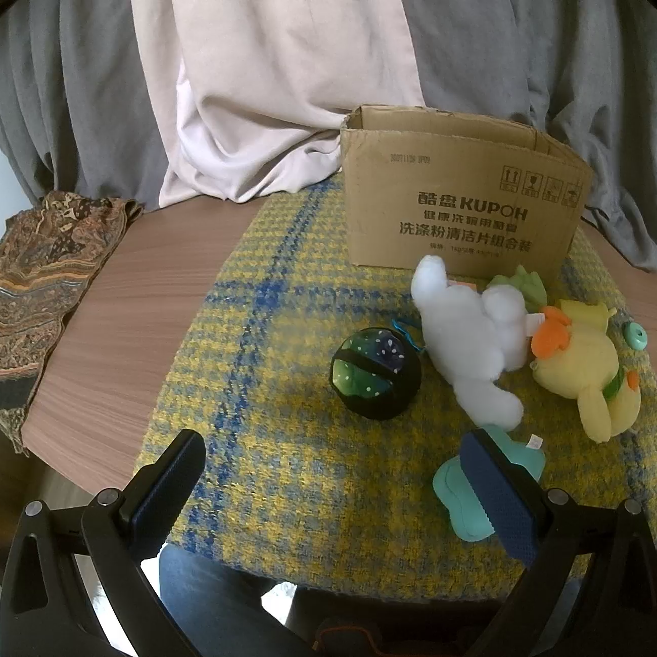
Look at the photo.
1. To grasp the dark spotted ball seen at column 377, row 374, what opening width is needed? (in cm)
6.2
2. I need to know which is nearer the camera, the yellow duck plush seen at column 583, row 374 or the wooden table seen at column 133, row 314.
yellow duck plush
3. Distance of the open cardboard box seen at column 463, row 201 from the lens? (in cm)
23.6
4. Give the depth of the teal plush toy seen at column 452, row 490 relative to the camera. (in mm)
166
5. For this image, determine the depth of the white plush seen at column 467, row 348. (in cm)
20.5
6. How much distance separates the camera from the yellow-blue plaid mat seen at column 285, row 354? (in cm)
27.0
